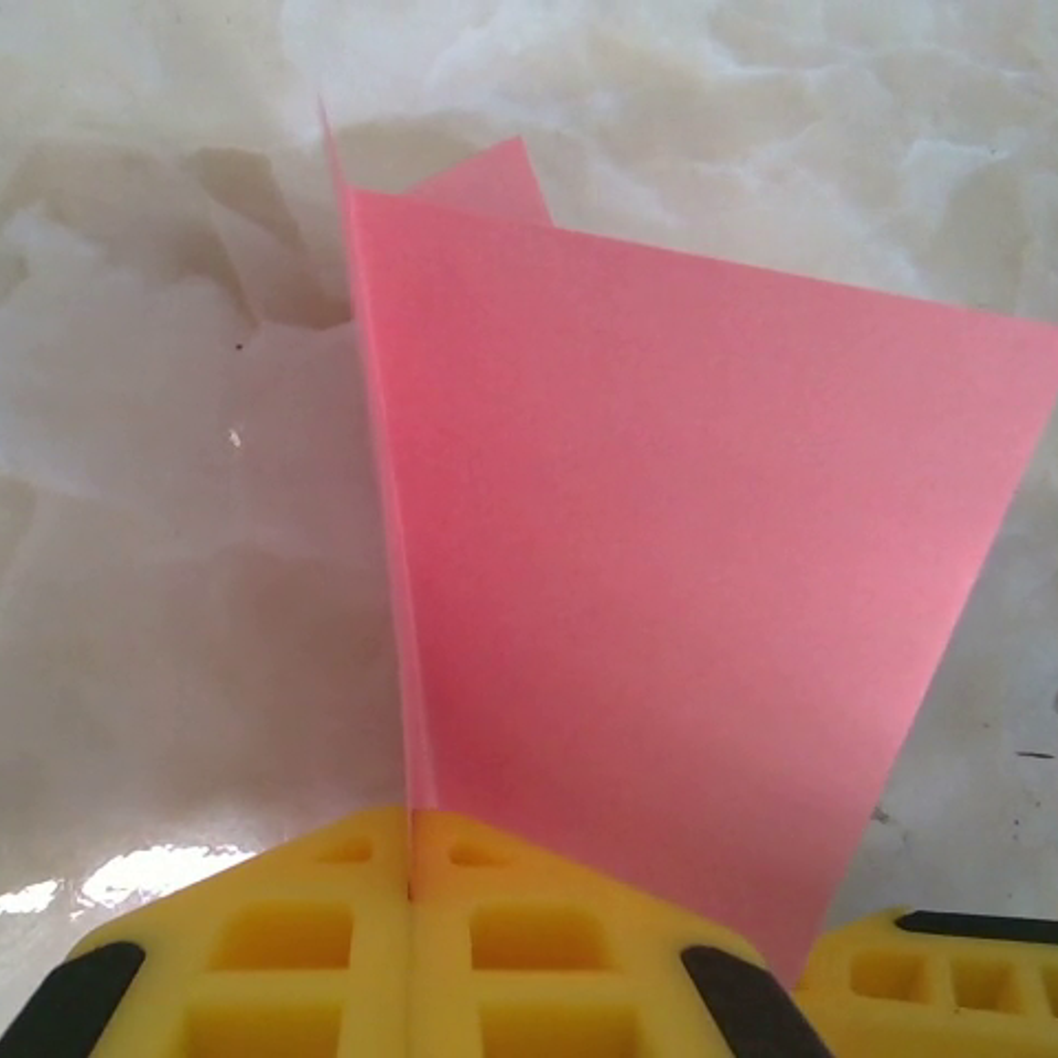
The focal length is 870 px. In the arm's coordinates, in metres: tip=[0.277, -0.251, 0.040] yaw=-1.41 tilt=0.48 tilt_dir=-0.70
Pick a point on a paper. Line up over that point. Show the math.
Paper: at (697, 494)
Going straight down, the gripper lands at: (336, 755)
Offset right in the picture ≈ 0.047 m
Offset up in the picture ≈ 0.037 m
Picture right, in the arm's axes = (cos(yaw), sin(yaw)) = (cos(-1.41), sin(-1.41)) = (0.160, -0.987)
Picture up, in the arm's axes = (-sin(yaw), cos(yaw)) = (0.987, 0.160)
Move = offset right × picture right + offset up × picture up = 0.047 × (0.160, -0.987) + 0.037 × (0.987, 0.160) = (0.044, -0.040) m
Goal = tip + move = (0.277, -0.251) + (0.044, -0.040) = (0.321, -0.291) m
Length of the move = √(0.044² + (-0.040)²) = 0.059 m
Lined up before moving (within 0.02 m)? 0.059 ≥ 0.02, so no
